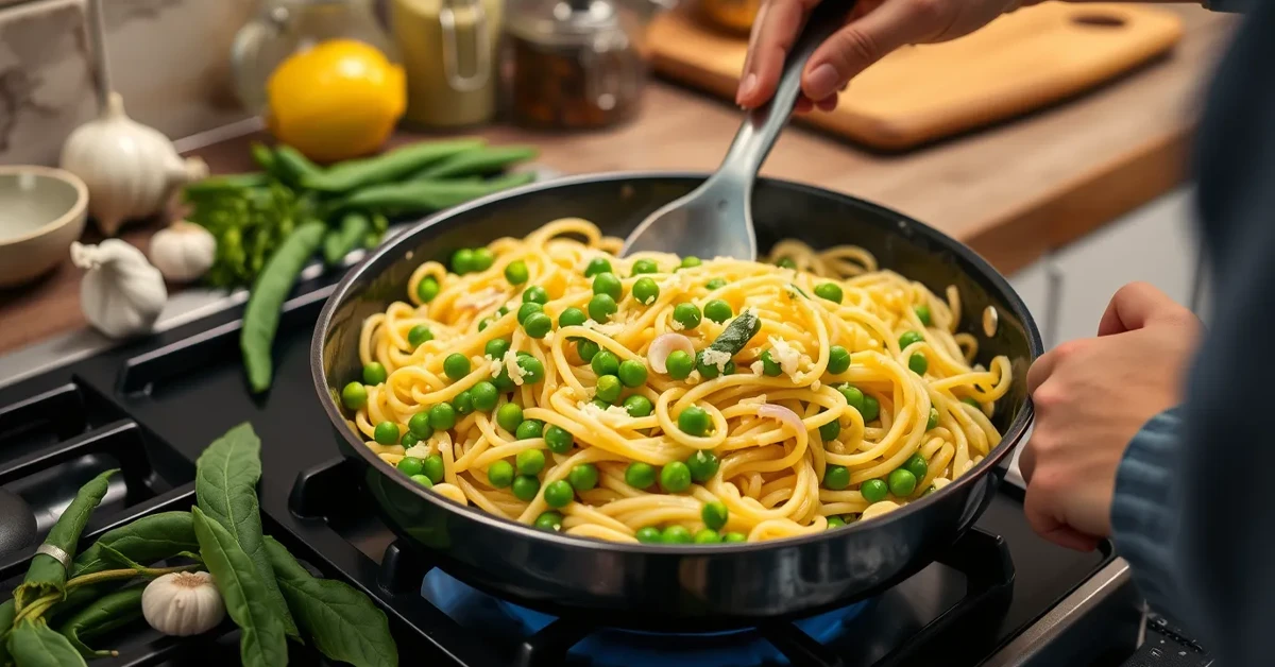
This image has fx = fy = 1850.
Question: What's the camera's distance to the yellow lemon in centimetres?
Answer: roughly 102.4 centimeters

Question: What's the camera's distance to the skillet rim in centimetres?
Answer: roughly 63.8 centimeters

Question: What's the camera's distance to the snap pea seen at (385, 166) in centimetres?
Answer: roughly 101.0 centimeters

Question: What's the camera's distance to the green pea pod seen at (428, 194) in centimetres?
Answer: roughly 99.5 centimeters

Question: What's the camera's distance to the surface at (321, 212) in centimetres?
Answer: roughly 97.4 centimeters

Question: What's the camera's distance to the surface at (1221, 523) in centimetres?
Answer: roughly 53.1 centimeters

